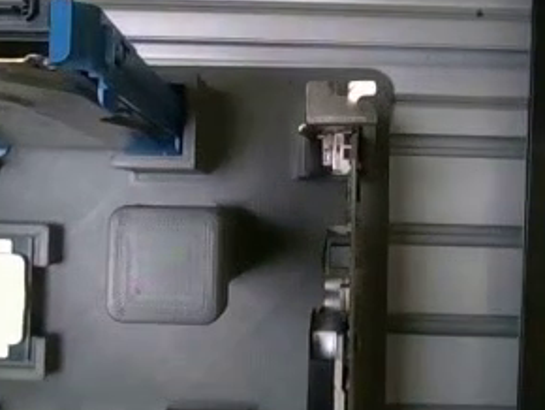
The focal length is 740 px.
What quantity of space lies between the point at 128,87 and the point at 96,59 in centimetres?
3.8

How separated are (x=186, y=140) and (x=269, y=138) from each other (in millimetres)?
49

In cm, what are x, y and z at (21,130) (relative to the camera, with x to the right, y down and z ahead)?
(-9.0, -2.7, 27.0)

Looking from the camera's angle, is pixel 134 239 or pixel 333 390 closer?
pixel 134 239

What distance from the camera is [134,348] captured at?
0.319 m

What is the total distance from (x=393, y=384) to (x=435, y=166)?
9.6cm

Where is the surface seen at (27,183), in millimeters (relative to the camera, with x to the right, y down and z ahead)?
(-105, -9, 322)

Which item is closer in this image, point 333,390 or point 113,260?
point 113,260

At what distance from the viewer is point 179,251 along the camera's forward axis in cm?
17.9

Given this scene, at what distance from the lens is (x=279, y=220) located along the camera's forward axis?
318 millimetres

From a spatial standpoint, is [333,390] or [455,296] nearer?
[333,390]

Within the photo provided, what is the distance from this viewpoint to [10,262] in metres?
0.306

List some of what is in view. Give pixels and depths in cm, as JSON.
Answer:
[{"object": "bracket", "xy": [342, 121], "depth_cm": 19.7}, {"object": "holder", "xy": [269, 209], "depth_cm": 31.8}, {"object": "gpu", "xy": [346, 284], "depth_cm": 24.4}]

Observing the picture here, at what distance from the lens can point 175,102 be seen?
273 millimetres

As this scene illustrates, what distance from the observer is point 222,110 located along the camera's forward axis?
320 millimetres

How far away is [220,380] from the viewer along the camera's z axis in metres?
0.318

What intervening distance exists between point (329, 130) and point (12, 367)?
174mm

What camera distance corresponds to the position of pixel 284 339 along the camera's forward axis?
31.7 cm
